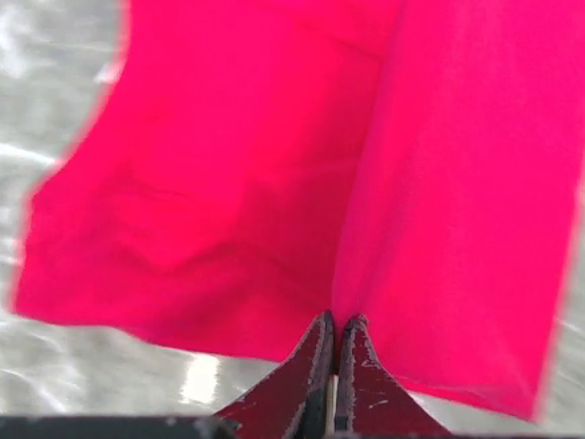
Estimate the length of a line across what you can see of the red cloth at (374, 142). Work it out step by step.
Physical span ~ 27.2 cm
Endpoints: (112, 90), (579, 184)
Span in the image = sqrt((579 - 112)**2 + (184 - 90)**2) = 476 px
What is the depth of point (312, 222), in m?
0.278
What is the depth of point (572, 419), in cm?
30.4
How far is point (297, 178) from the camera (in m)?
0.280
